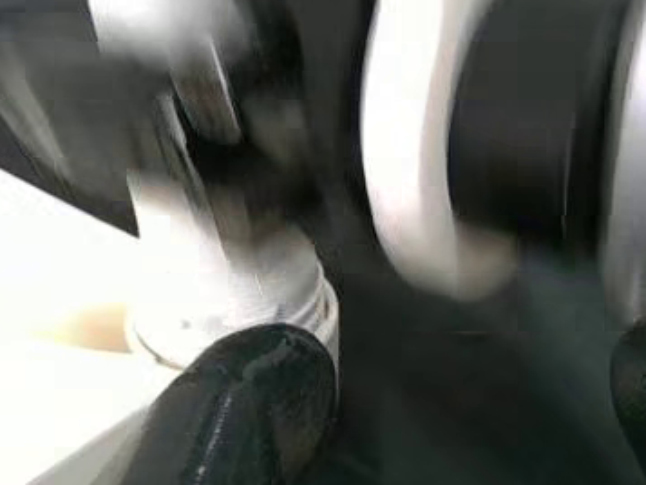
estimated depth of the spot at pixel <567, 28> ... 9.5 centimetres.
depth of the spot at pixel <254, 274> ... 17.7 centimetres.
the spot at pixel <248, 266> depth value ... 17.4 centimetres.
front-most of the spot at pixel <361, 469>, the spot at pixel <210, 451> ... The spot at pixel <210, 451>.
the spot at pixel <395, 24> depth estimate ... 10.0 centimetres.
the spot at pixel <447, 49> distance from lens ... 9.9 centimetres.
